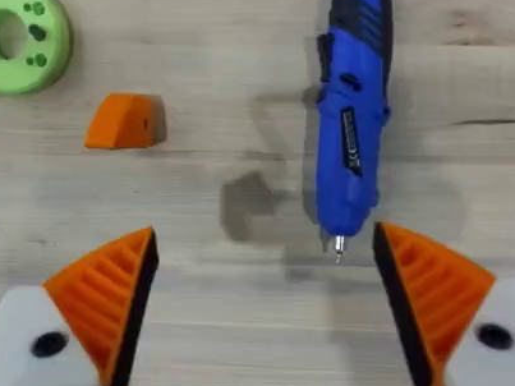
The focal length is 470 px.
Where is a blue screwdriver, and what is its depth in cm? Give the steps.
Position in the image: (357, 41)
Opposite edges: (320, 122), (387, 123)
Size in the image = √((387 - 320)² + (123 - 122)²) = 67 px
True size ≈ 4.9 cm
Distance from the camera = focal length · true size / size in the image = 470 · 4.9 / 67 = 34.4 cm
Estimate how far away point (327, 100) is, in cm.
33.8
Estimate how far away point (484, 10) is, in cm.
35.7
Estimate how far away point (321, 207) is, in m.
0.351
